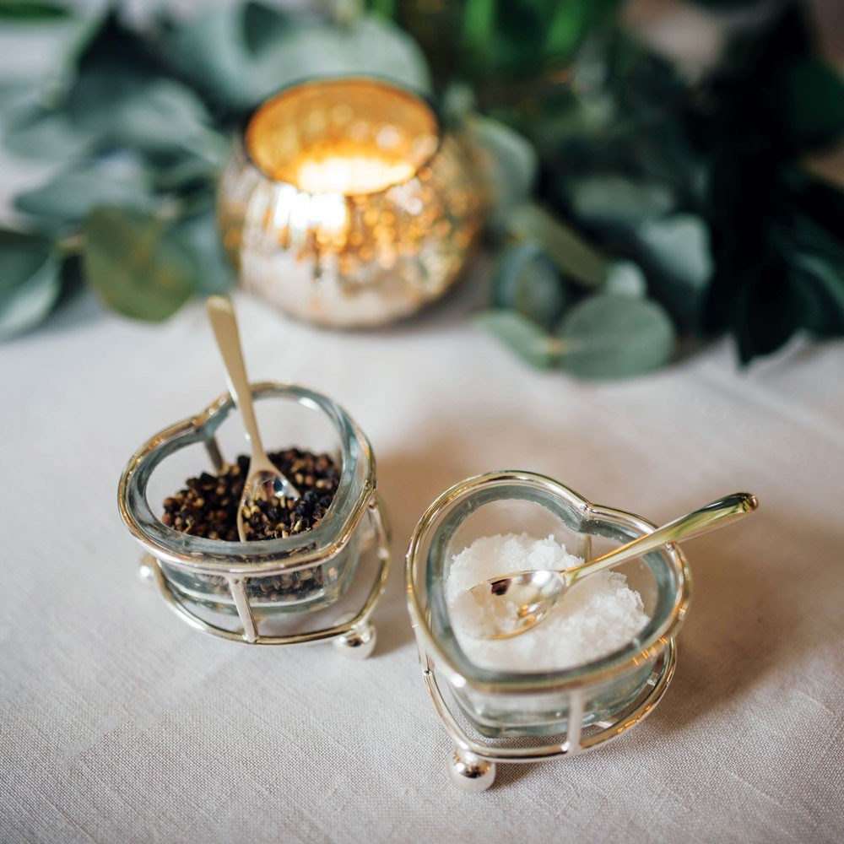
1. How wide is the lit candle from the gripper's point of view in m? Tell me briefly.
Maybe 0.081 m.
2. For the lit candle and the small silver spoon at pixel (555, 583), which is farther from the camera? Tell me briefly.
The more distant is the lit candle.
